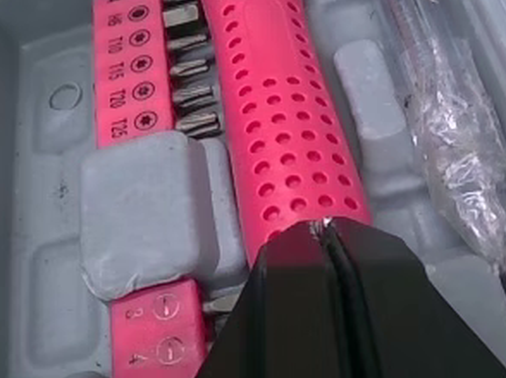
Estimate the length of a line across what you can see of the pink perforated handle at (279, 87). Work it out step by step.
True span: about 1.9 cm
Endpoints: (223, 104), (322, 75)
Apparent span = sqrt((322 - 223)^2 + (104 - 75)^2) = 103 px
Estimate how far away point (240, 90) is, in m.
0.13
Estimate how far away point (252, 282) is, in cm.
8.7
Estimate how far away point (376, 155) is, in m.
0.12
